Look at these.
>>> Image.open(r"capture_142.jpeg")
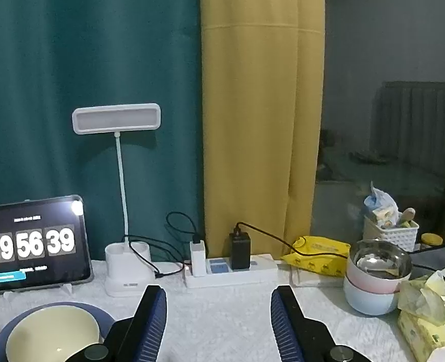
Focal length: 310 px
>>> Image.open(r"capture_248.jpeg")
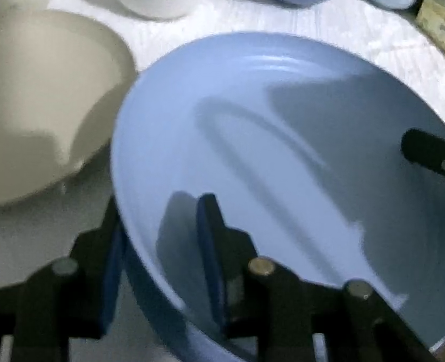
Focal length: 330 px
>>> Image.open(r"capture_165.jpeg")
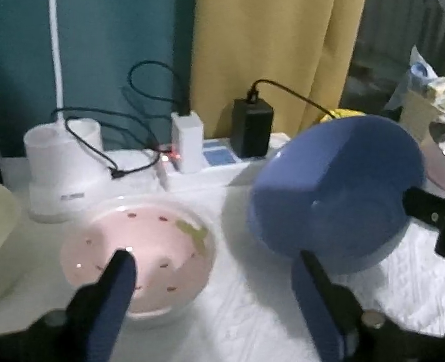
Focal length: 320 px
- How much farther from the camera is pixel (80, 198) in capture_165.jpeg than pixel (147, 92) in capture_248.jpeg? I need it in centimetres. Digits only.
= 18.1
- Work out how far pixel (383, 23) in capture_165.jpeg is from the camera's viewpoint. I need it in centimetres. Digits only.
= 69.4
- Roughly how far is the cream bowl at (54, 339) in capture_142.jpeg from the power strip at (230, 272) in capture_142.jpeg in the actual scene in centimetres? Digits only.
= 36.4
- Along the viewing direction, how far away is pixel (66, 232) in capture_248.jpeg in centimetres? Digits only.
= 15.3
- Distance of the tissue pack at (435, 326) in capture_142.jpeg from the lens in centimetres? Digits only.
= 34.6
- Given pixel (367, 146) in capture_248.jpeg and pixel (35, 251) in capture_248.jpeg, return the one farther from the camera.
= pixel (367, 146) in capture_248.jpeg
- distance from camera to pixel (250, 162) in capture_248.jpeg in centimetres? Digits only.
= 17.0
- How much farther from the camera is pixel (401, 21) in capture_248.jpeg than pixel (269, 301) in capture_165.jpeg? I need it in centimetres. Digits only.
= 14.9
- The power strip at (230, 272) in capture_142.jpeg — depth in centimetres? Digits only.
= 60.0
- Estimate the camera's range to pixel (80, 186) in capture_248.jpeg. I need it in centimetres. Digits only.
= 16.9
